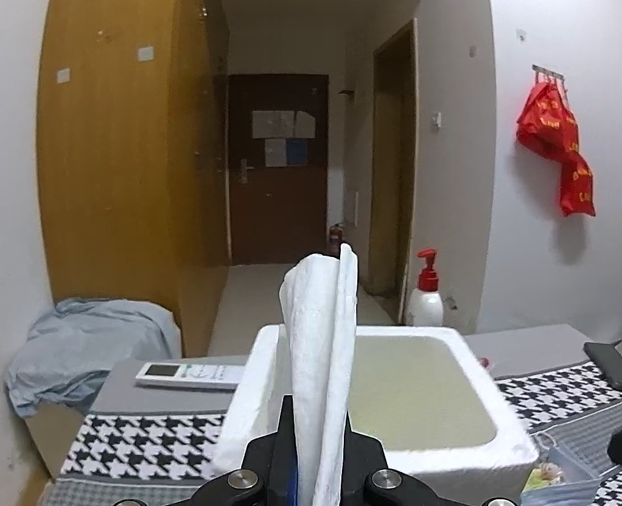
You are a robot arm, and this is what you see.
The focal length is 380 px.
Operator: From where the camera stands, is pixel x=201, y=313 or pixel x=12, y=475 closer?
Robot: Pixel x=12, y=475.
Operator: From where the camera stands, is pixel x=618, y=284 or pixel x=101, y=254 closer?
Robot: Pixel x=101, y=254.
Operator: From where the camera stands, is pixel x=241, y=318 or pixel x=313, y=86 closer?
Robot: Pixel x=241, y=318.
